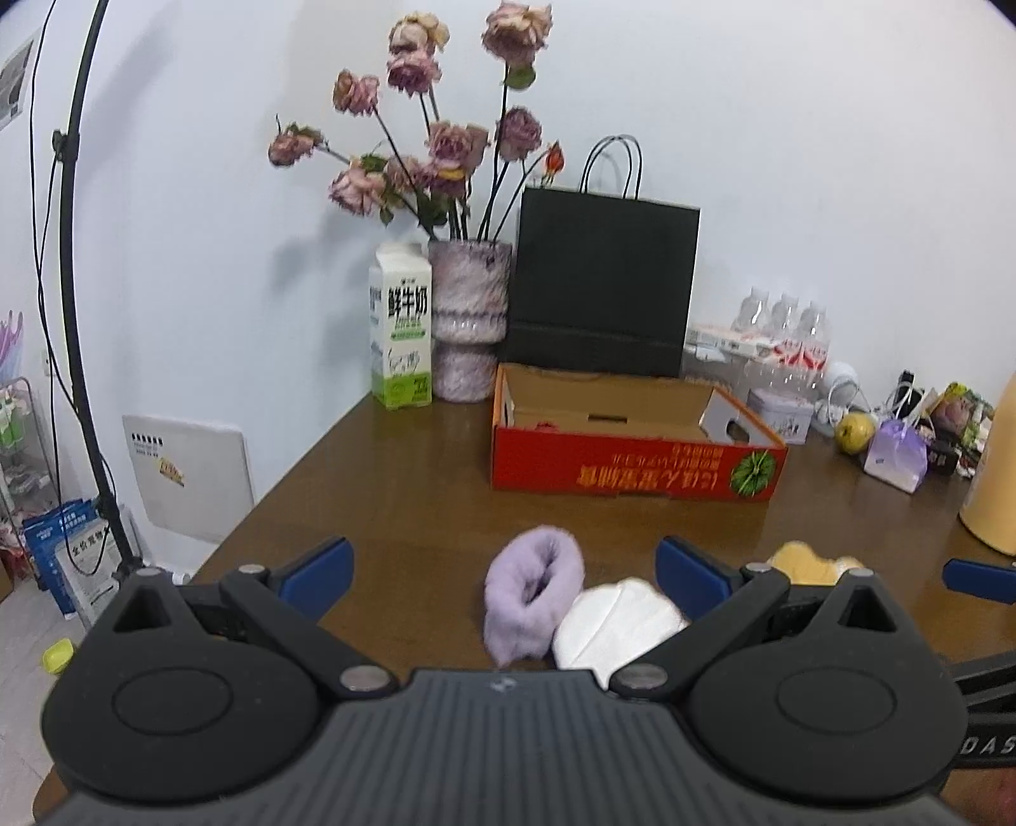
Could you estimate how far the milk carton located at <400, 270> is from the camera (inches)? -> 23.9 in.
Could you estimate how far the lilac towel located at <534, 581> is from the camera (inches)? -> 11.3 in.
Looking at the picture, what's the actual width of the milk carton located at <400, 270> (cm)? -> 8.7 cm.
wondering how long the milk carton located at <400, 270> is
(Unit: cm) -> 23.5 cm.
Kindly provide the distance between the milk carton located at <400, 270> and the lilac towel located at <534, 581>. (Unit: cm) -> 47.2 cm.
